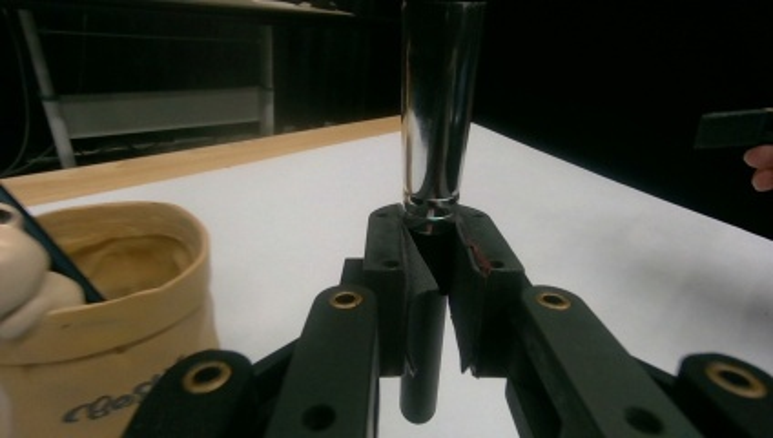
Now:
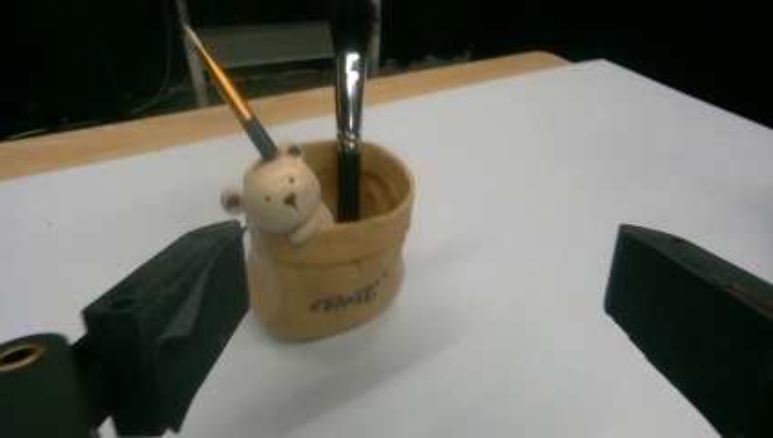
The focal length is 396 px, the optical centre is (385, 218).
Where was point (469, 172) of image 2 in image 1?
[325, 230]
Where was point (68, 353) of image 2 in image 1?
on the gripper
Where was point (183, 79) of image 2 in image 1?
[47, 149]
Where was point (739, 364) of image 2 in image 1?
on the gripper
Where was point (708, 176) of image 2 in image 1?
[553, 218]
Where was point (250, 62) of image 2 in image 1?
[129, 130]
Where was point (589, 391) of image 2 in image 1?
out of view
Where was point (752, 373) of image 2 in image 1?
on the gripper
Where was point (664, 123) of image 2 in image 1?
[516, 173]
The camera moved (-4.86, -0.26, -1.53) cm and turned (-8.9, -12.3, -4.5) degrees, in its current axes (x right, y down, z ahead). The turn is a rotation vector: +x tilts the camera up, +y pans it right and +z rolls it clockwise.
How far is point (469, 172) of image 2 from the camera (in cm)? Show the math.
In image 1: (325, 230)
Lens distortion: small
Without the rotation = (325, 230) rotated by (8.9, 12.3, 4.5) degrees = (412, 167)
Parallax in x = 412 − 469 = -57 px
Pixels from centre = 412 − 385 = 27 px
Depth = (focal length × move right − pixels from centre × move ahead) ÷ parallax = (396 × (-4.86) − 27 × (-1.53)) ÷ (-57) = (-1924.56 − (-41.31)) ÷ (-57) = -1883.25 ÷ (-57) = 33.0 cm
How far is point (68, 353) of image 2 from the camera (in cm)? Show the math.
In image 1: it moves with the camera, so can't triangulate
Estimated depth ≈ 5.3 cm
